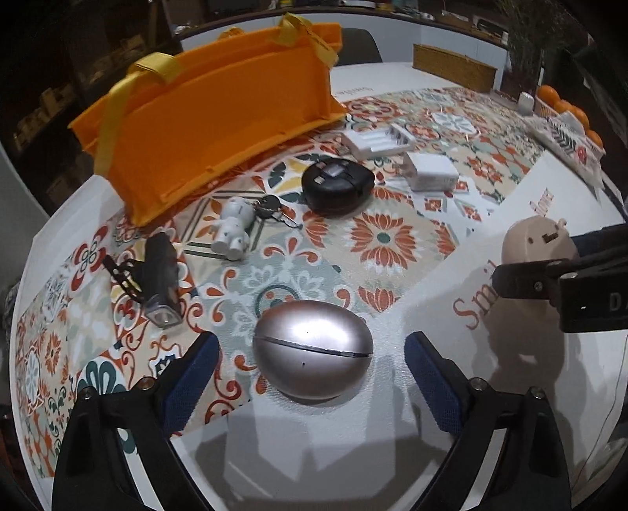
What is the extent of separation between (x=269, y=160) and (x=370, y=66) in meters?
0.600

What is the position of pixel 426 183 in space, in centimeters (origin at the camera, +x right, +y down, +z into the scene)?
(10.3, -7.5, 19.0)

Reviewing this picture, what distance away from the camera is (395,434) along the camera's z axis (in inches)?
4.13

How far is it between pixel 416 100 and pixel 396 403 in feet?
1.547

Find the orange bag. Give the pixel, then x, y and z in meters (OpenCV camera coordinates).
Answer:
[204, 118], at (-0.100, -0.139, 0.179)

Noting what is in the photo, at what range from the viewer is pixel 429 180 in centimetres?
18.7

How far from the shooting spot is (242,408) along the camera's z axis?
12.1 centimetres

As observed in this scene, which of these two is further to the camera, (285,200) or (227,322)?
(285,200)

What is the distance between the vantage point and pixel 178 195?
0.685 ft

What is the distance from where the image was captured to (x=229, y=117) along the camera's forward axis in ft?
0.643

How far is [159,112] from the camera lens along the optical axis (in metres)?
0.141

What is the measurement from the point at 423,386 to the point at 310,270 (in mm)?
104

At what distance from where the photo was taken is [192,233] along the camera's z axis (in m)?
0.200

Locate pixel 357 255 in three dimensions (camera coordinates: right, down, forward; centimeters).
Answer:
(3.3, -0.9, 16.9)

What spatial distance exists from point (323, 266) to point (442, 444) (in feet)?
0.466

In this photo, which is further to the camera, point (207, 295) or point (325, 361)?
point (207, 295)

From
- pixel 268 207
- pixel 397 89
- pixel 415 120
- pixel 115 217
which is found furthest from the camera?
pixel 397 89

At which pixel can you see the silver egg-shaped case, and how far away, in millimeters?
[313, 356], 108 millimeters

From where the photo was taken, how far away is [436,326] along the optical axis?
13.5 cm
